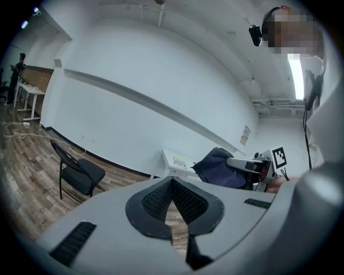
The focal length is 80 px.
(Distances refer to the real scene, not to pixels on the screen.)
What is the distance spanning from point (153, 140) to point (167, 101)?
742 mm

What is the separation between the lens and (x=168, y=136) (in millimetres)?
1546

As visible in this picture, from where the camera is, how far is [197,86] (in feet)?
4.39

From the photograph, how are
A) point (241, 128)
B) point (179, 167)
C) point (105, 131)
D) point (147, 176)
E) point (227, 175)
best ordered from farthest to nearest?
point (241, 128)
point (147, 176)
point (105, 131)
point (179, 167)
point (227, 175)

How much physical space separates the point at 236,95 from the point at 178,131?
180.1 cm

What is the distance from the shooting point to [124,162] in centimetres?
144.7

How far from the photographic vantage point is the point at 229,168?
197 millimetres

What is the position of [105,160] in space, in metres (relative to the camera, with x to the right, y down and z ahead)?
(-1.346, 0.471, 1.324)

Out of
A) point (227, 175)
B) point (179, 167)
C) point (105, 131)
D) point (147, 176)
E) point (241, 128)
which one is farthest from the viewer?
point (241, 128)

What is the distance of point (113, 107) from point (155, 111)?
29.96 inches

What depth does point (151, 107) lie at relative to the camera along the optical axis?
136.4 centimetres

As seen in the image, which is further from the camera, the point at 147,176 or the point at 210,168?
the point at 147,176

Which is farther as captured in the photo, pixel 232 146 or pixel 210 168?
pixel 232 146

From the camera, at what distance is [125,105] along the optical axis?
4.078ft

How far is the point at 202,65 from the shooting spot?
126.8 centimetres

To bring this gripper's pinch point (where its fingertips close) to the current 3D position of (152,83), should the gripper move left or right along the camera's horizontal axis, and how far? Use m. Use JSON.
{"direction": "left", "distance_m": 0.328}

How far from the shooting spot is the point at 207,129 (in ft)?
5.17

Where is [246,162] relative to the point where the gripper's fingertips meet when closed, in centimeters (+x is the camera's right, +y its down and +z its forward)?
(19.2, 1.5, 6.0)

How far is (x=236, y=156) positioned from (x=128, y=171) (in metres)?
3.02

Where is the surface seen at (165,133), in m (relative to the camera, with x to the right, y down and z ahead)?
(-0.123, -0.075, 1.521)

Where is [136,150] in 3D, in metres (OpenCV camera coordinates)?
(-0.685, 0.252, 1.459)

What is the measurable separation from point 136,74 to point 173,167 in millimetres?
1508

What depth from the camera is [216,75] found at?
4.554 feet

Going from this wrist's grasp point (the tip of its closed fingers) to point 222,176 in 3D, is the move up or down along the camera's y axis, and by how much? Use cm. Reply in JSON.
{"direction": "down", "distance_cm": 5.8}

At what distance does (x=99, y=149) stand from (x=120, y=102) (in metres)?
0.99

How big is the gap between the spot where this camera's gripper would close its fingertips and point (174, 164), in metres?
0.95

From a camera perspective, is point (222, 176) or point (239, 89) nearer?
point (222, 176)
